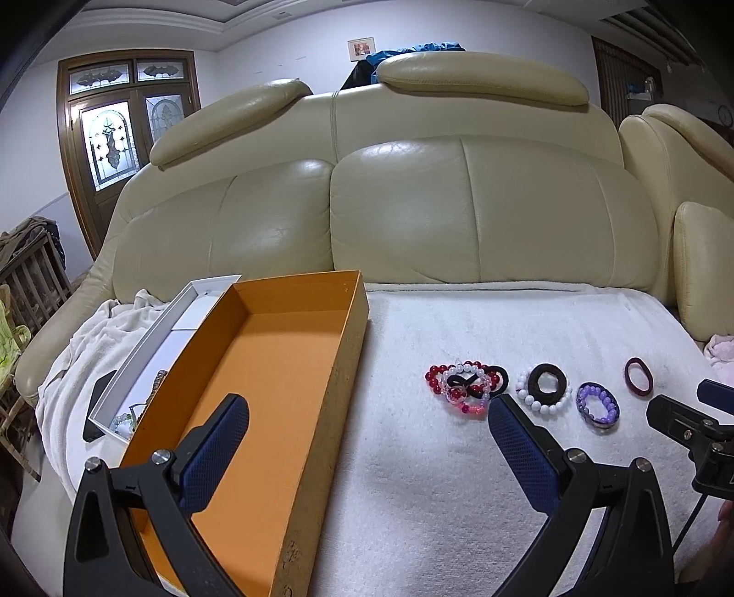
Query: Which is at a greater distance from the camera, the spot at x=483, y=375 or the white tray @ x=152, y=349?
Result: the white tray @ x=152, y=349
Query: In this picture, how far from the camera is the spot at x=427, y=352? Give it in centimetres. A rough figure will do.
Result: 31 cm
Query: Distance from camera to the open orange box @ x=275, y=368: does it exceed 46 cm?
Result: no
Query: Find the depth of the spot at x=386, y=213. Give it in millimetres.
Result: 430 mm
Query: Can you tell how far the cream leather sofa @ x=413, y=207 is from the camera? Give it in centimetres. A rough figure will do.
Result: 41 cm
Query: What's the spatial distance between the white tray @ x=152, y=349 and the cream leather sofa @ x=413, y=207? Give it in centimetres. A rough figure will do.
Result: 49 cm
